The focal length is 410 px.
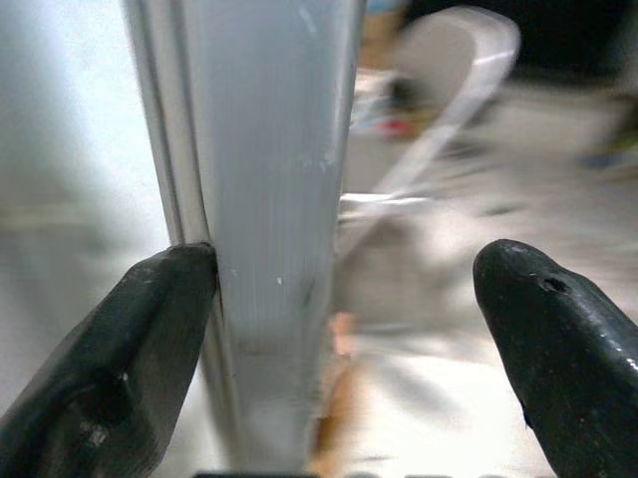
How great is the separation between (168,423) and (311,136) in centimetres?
5.9

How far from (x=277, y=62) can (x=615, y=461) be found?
8.2 cm

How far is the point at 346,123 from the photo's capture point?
8.2cm

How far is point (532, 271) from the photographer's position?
0.081 m

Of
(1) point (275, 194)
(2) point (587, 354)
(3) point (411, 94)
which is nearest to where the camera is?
(2) point (587, 354)

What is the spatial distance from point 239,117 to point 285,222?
2.4 centimetres

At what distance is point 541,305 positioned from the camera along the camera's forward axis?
0.074 metres

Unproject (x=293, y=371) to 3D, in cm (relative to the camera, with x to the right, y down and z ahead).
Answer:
(-0.9, 3.9, 11.9)

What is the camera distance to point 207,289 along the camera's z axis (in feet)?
0.270

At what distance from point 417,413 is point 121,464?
0.942 metres

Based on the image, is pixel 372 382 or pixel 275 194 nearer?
pixel 275 194

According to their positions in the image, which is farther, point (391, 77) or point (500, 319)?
point (391, 77)

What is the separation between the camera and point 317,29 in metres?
0.067

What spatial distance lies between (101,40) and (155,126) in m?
0.020

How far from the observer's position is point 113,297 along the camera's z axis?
0.069 metres

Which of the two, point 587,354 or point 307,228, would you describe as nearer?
point 587,354

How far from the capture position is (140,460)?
6.5 cm

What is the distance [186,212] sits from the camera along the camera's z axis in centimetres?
9.8

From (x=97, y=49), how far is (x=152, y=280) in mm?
47

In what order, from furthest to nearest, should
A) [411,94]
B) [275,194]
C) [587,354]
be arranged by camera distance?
1. [411,94]
2. [275,194]
3. [587,354]

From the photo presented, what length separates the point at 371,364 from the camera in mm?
982

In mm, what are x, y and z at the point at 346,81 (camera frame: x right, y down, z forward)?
(4, -30, 76)

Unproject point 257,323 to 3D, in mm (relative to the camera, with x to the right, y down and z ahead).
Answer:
(-17, 22, 104)
